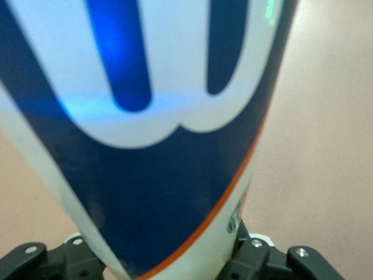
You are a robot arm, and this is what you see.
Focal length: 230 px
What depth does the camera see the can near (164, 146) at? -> ~2 inches
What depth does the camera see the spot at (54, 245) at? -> ~7 inches
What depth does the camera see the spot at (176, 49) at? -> ~2 inches
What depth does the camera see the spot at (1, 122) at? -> ~2 inches
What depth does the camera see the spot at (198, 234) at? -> ~3 inches
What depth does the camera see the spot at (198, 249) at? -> ~3 inches
